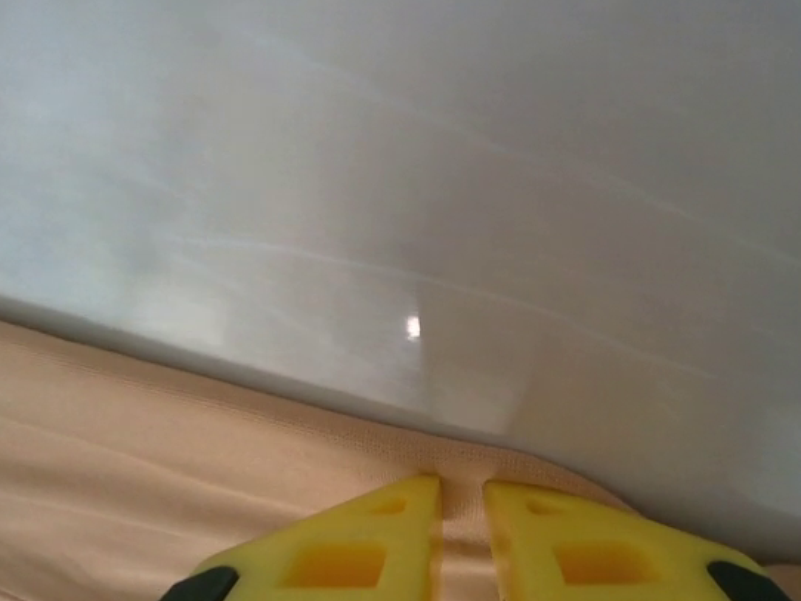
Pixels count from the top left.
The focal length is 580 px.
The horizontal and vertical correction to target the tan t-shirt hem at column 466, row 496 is 0.0 in left and 0.2 in up.
